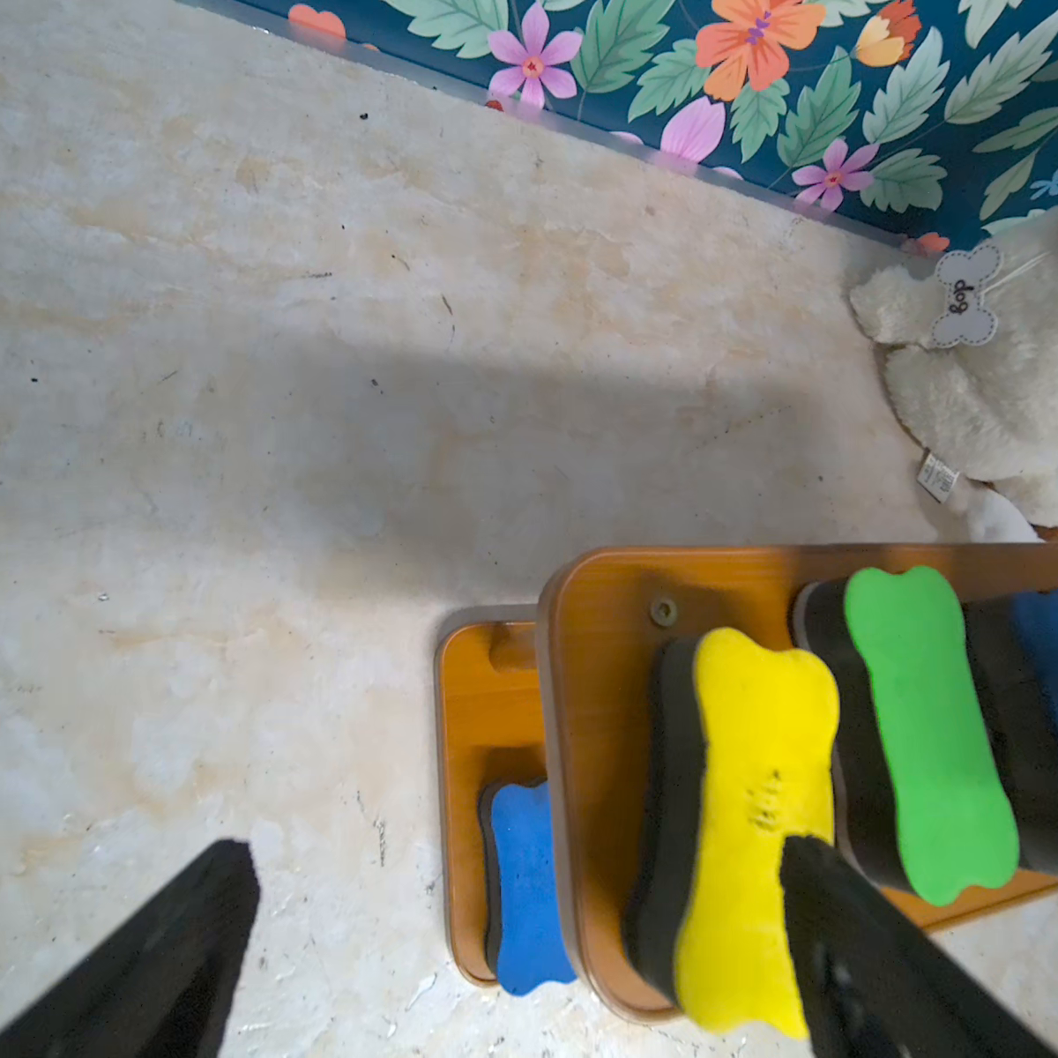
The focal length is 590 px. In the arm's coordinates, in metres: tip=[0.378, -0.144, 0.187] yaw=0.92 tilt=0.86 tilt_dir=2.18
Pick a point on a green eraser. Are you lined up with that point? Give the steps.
Green eraser: pixel (958, 839)
Going straight down, the gripper lands at: (389, 799)
Offset right in the image ≈ 0.110 m
Offset up in the image ≈ -0.002 m
Image right, in the arm's axes = (cos(yaw), sin(yaw)) = (cos(0.92), sin(0.92)) = (0.606, 0.796)
Image up, in the arm's axes = (-sin(yaw), cos(yaw)) = (-0.796, 0.606)
Move = offset right · image right + offset up · image up = 0.110 · (0.606, 0.796) + (-0.002) · (-0.796, 0.606) = (0.068, 0.086) m
Target = tip + move = (0.378, -0.144) + (0.068, 0.086) = (0.446, -0.058) m
Length of the move = √(0.068² + 0.086²) = 0.110 m
Lined up (within 0.02 m)? 0.110 ≥ 0.02, so no
